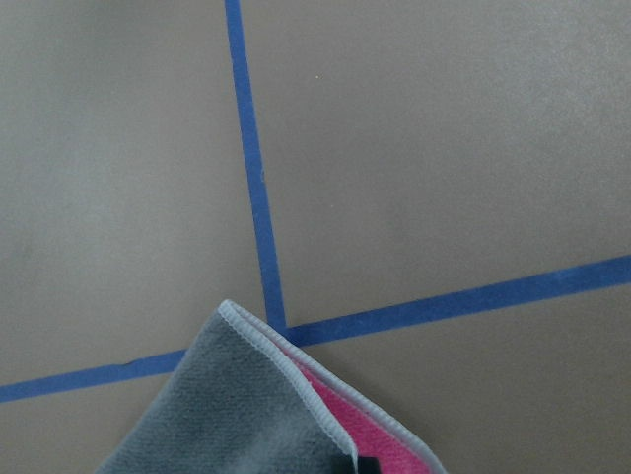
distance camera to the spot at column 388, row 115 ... 22.4 cm
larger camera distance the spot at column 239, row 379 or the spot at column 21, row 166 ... the spot at column 21, row 166
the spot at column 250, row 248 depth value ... 23.8 cm
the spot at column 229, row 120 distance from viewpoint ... 26.2 cm
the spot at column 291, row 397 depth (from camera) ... 18.9 cm
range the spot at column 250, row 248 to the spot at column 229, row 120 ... 7.8 cm
